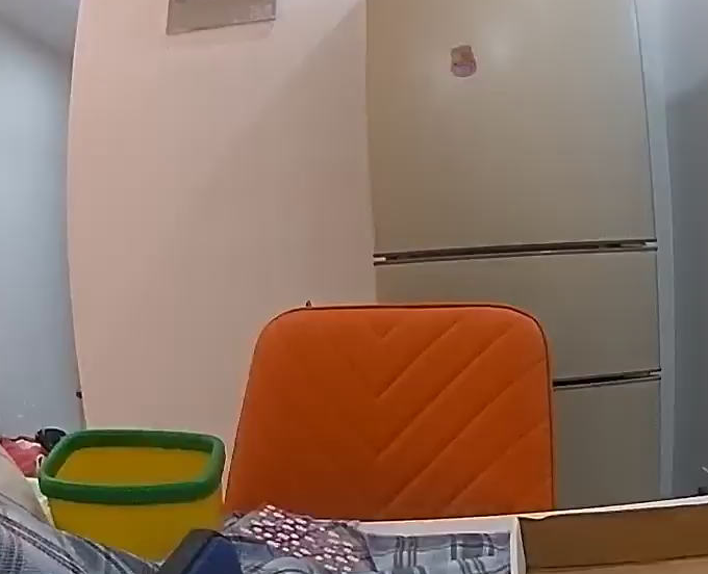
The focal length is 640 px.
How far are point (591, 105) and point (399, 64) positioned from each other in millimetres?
364

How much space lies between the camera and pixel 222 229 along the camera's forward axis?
170.3cm

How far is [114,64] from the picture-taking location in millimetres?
1726

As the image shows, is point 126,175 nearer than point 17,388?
Yes

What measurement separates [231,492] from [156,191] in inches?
47.41

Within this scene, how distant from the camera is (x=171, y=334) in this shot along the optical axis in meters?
1.733

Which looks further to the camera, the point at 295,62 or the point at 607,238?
the point at 295,62

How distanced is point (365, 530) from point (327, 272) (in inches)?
47.20

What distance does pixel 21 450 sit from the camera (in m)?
2.542

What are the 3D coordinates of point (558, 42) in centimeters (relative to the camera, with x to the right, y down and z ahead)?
(36.1, -47.0, 110.1)

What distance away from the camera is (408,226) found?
1139mm

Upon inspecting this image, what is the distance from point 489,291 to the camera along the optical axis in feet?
3.690

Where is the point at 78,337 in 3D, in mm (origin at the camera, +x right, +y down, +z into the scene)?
(-822, 127, 1767)

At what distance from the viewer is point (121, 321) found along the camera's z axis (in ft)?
5.739

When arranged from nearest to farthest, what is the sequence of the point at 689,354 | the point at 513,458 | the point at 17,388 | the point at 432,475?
the point at 513,458 → the point at 432,475 → the point at 689,354 → the point at 17,388

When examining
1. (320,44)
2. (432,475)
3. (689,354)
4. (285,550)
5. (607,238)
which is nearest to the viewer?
(285,550)

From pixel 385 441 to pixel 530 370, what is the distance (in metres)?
0.165

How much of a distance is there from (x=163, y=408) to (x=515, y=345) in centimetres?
138.6

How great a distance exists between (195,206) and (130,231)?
8.18 inches

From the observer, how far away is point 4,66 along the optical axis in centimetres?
299.9

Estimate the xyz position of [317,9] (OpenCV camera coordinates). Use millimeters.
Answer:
(-133, -760, 1655)

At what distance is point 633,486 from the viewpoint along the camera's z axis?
1106 mm

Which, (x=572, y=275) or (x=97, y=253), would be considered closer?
(x=572, y=275)
